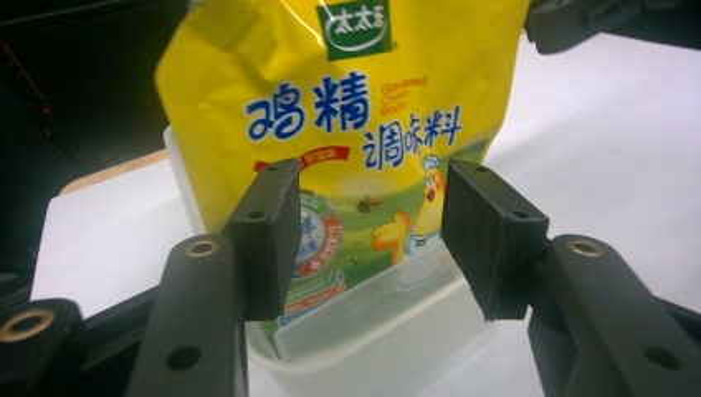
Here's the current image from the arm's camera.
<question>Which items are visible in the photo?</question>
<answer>A printed seasoning packet, a whitish plastic container, a white surface and the gripper's jaws are visible.</answer>
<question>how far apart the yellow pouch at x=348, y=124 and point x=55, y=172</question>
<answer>around 149.8 cm</answer>
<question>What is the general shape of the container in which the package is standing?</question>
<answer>The container is an open-topped box with rounded corners.</answer>
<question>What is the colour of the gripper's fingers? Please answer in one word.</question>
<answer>Black</answer>
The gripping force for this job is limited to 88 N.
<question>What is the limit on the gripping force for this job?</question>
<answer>88 N</answer>
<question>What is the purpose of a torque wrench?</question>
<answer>Tightening fasteners to a specified torque</answer>
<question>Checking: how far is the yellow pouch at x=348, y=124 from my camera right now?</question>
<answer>around 14.7 cm</answer>
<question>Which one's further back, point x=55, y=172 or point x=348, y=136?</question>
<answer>point x=55, y=172</answer>
